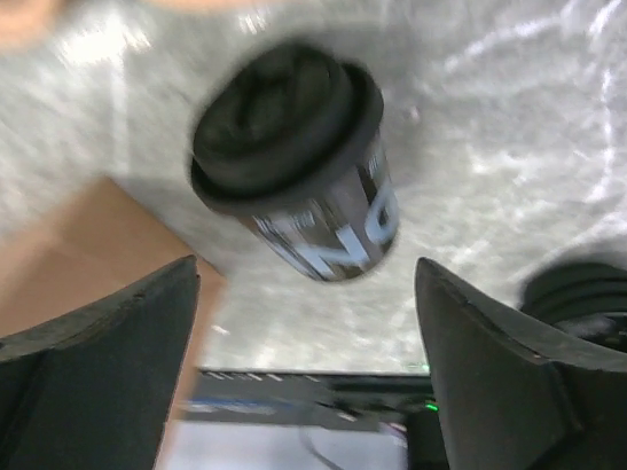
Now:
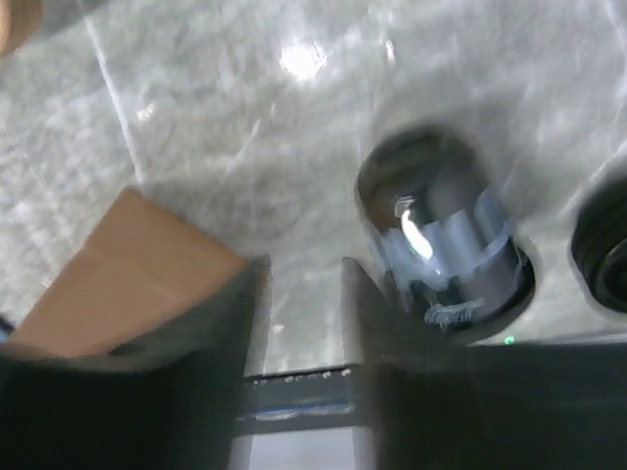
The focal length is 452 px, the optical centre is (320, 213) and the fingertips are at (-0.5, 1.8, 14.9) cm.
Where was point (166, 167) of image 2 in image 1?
[152, 165]
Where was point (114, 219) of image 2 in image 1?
[78, 201]
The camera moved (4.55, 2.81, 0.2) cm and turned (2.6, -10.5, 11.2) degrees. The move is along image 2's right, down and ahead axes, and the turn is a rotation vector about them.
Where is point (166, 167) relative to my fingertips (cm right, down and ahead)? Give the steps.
Match in image 1: (152, 165)
Lens distortion: small
Corrected for the turn = (152, 165) rotated by (-2.6, 10.5, -11.2) degrees = (237, 211)
Parallax in x = 237 - 166 = 71 px
Pixels from centre = 237 - 320 = -83 px
Depth = (focal length × move right - pixels from centre × move ahead) / parallax = (452 × 4.55 - (-83) × 0.2) / 71 = (2056.6 - (-16.6)) / 71 = 2073.2 / 71 = 29.2 cm
Right of the camera = (x - centre x) × depth / focal length = (166 - 320) × 29.2 / 452 = -9.9 cm
Down from the camera = (y - centre y) × depth / focal length = (167 - 213) × 29.2 / 452 = -3.0 cm
From the fingertips = (right, down, depth) - fingertips = (-9.9, -3.0, 29.2) - (-0.5, 1.8, 14.9) = (-9.4, -4.8, 14.3) cm
If I closed now, would that point be between the fingertips? no
